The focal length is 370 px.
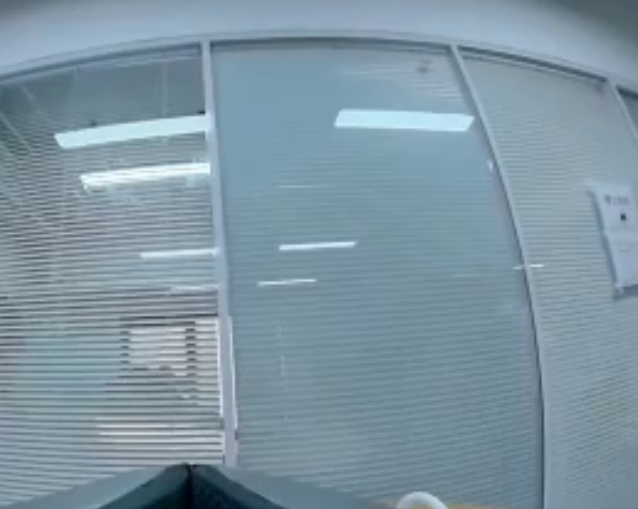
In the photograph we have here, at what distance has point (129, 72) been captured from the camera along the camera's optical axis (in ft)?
4.216

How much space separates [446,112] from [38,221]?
1606mm

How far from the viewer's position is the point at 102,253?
41.57 inches

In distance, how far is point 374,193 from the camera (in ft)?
4.367

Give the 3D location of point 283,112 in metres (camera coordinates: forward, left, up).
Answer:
(1.359, 0.114, 0.525)

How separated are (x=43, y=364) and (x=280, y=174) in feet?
3.320

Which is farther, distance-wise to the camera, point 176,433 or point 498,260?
point 498,260

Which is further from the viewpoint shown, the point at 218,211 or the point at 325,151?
the point at 325,151

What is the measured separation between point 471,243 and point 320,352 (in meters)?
0.667

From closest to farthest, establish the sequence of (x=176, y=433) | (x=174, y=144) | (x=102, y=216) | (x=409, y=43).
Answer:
(x=176, y=433)
(x=102, y=216)
(x=174, y=144)
(x=409, y=43)

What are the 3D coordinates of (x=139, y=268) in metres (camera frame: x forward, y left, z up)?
(1.071, 0.554, -0.037)

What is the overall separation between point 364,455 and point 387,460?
0.244 feet

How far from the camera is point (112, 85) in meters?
1.251

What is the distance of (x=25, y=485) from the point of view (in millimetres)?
774

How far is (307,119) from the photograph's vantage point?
4.498ft

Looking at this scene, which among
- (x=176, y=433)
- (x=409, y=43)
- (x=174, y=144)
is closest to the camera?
(x=176, y=433)

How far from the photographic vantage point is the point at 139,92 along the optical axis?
126.5 cm

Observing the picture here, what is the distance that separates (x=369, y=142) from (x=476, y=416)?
3.279ft

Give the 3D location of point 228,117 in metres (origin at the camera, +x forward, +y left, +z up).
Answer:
(1.305, 0.307, 0.506)

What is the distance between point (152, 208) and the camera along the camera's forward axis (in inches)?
44.79

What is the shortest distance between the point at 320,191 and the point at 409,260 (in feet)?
1.221

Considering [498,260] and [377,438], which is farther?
[498,260]

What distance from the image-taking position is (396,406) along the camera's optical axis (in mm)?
1134
